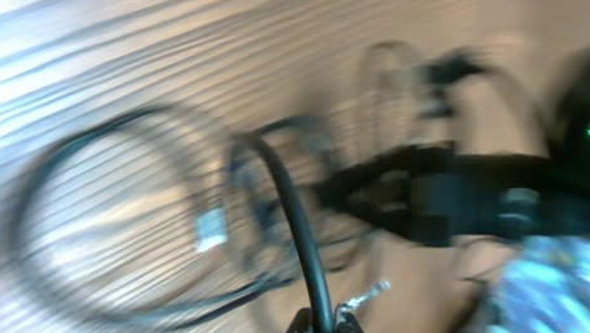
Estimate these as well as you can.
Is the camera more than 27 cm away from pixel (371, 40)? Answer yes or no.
yes
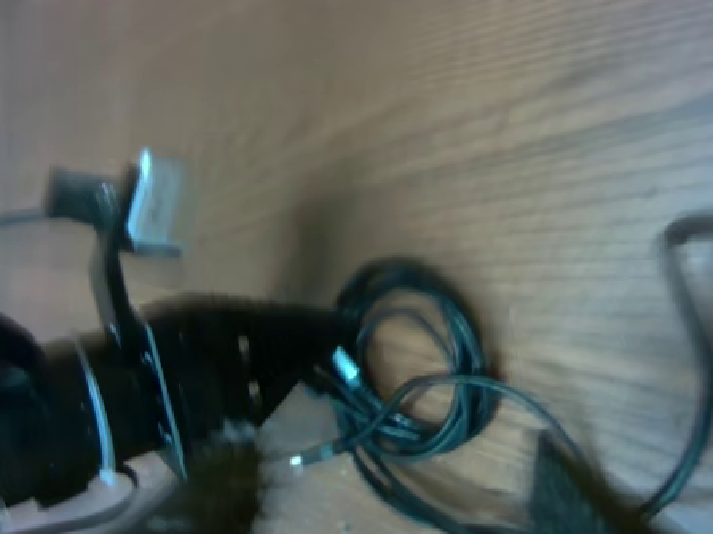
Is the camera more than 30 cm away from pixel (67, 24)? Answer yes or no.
yes
